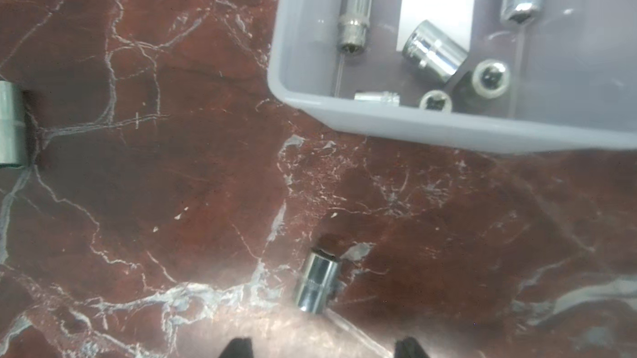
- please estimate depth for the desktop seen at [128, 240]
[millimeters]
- 178 millimeters from the camera.
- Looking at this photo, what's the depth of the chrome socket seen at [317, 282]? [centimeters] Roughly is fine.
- I'd say 14 centimeters.
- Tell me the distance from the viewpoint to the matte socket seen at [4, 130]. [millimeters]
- Estimated at 180 millimeters.
